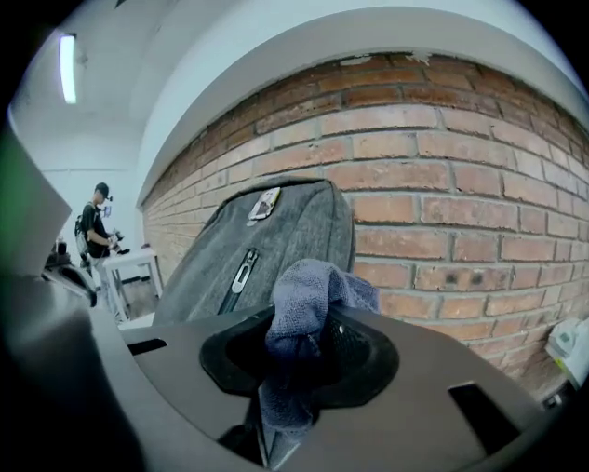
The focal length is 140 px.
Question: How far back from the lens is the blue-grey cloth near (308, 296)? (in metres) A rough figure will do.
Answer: 0.08

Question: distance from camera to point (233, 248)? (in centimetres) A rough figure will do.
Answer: 18

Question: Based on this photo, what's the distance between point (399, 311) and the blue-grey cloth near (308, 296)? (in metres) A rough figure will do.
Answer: 0.25

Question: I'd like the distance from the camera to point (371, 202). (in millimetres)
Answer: 222

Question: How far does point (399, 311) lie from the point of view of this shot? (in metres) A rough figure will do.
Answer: 0.21

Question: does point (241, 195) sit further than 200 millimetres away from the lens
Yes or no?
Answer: yes

